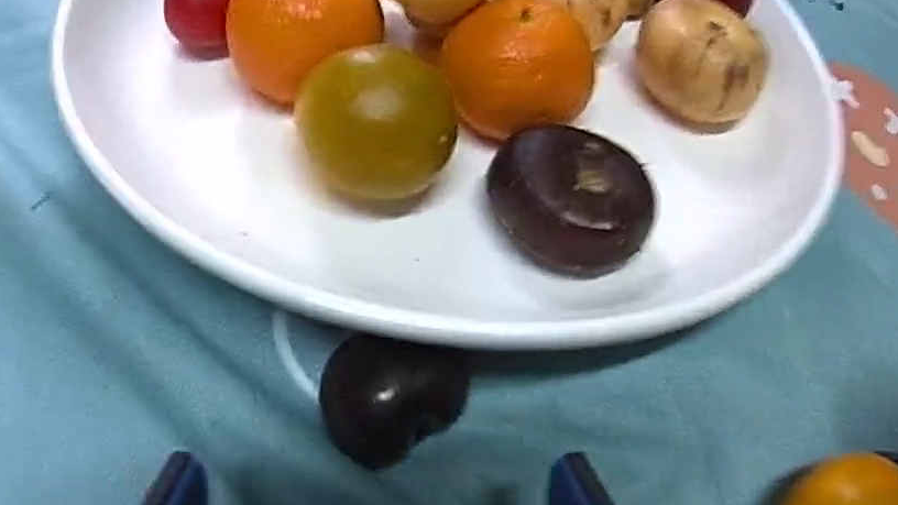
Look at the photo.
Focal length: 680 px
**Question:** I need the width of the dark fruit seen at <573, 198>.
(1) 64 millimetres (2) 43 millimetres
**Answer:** 2

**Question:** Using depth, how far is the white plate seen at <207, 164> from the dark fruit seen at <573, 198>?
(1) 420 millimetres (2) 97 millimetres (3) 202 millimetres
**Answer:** 2

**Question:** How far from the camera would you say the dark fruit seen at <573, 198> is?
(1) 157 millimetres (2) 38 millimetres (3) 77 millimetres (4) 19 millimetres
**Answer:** 1

